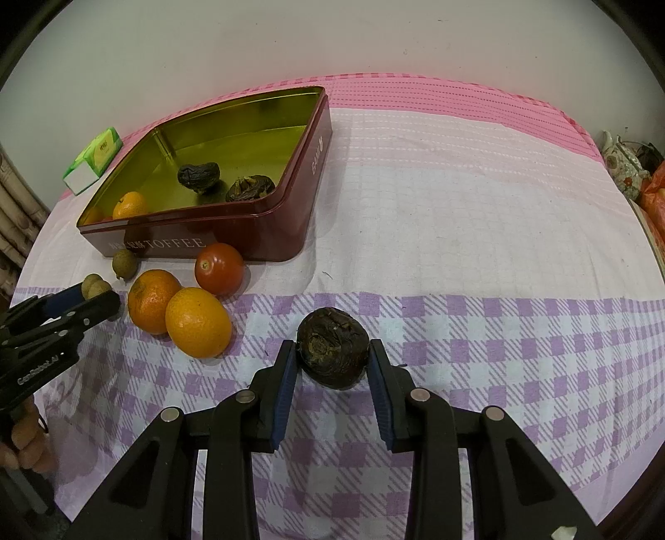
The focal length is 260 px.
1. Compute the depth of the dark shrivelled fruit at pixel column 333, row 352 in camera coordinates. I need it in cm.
It's 10.6 centimetres away.
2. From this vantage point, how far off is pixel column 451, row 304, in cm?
I'd estimate 13.5 centimetres.
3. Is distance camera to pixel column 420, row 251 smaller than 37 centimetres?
Yes
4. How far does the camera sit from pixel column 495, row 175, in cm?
Its depth is about 18.4 centimetres.
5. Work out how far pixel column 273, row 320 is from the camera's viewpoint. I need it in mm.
Somewhere near 142 millimetres.
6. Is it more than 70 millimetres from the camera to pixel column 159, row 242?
Yes
